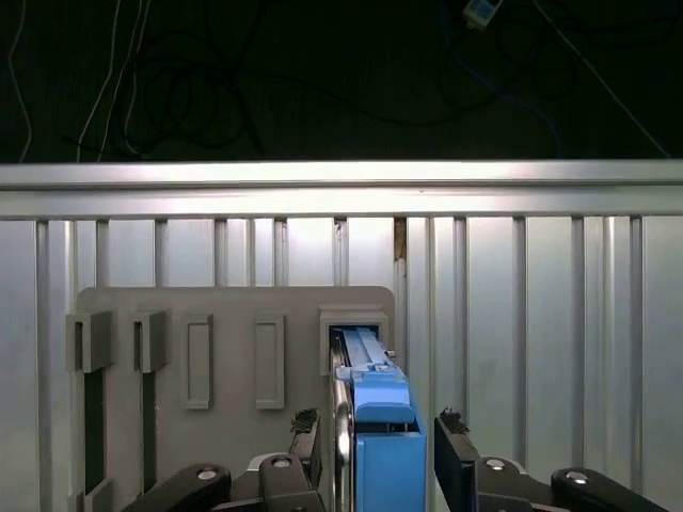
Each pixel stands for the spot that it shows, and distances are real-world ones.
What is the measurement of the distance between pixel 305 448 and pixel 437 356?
0.180 metres

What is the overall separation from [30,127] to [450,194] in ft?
4.250

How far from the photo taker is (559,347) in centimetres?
27.9

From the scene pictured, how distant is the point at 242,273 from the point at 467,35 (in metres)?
1.062

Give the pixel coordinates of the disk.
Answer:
[368, 358]

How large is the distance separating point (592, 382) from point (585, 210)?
11.5 cm

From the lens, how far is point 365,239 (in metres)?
0.279

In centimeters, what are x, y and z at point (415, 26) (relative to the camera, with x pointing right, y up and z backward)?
(19.1, 60.2, -107.2)

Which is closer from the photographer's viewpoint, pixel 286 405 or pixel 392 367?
pixel 392 367

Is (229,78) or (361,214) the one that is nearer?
(361,214)

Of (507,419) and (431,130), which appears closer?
(507,419)

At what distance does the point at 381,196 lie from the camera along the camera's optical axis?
0.278 meters

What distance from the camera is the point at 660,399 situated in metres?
0.279

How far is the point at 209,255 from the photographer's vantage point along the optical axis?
0.911 ft

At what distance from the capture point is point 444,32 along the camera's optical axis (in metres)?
1.072

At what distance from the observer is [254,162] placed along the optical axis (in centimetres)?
27.6

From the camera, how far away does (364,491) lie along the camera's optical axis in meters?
0.121

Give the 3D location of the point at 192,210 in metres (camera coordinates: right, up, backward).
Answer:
(-0.098, 0.033, -0.277)

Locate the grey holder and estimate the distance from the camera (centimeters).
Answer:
(231, 309), 26.9 centimeters
